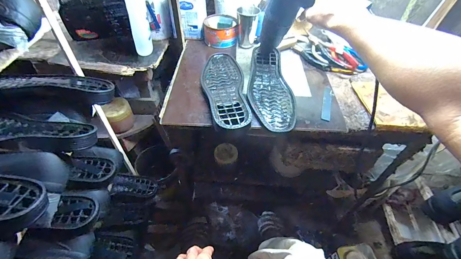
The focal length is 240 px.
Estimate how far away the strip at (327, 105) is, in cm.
55.0
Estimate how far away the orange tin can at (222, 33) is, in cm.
71.4
